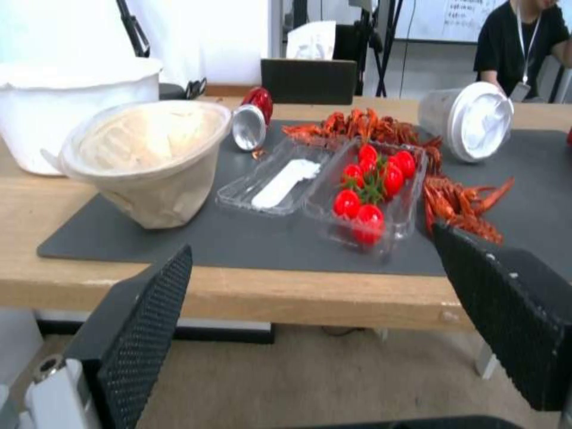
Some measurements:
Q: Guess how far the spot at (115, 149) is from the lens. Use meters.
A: 0.316 m
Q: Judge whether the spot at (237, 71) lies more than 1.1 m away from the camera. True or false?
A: False
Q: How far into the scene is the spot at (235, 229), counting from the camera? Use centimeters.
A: 30.1 cm
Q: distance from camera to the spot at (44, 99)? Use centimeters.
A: 33.6 cm
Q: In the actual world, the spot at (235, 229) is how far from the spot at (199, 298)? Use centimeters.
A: 7.5 cm
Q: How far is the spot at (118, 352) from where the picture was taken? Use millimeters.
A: 71 mm
